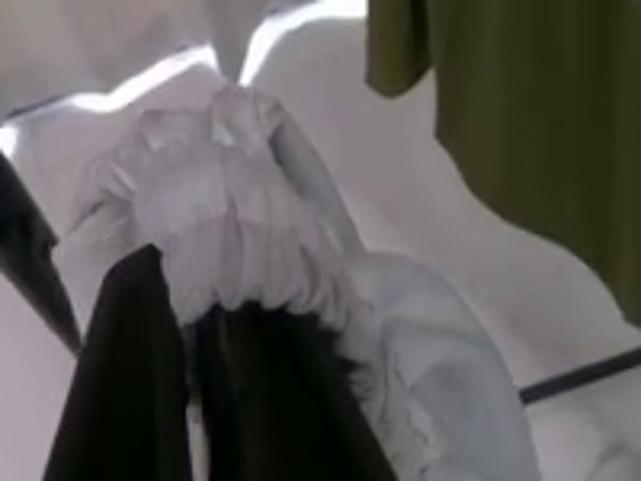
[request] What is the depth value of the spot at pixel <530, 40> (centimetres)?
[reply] 67.5 cm
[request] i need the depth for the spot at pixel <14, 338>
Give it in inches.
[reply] 54.4 in
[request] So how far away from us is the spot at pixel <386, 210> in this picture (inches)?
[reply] 55.2 in
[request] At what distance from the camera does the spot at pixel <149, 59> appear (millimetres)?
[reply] 1551 mm
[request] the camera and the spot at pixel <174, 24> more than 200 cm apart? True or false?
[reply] False
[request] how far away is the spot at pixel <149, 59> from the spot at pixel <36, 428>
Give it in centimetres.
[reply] 58.2 cm
